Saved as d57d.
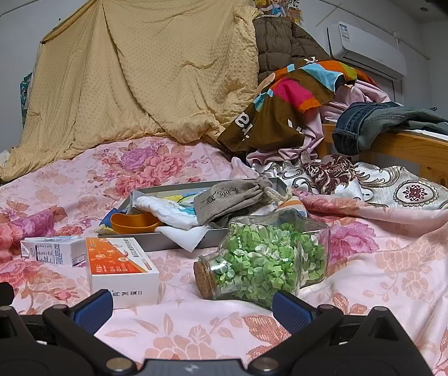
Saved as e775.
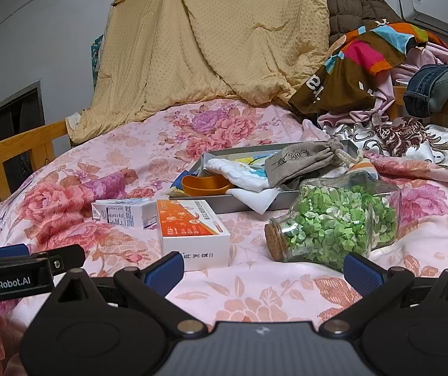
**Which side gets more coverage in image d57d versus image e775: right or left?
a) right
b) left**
a

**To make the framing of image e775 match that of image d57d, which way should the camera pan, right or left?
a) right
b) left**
a

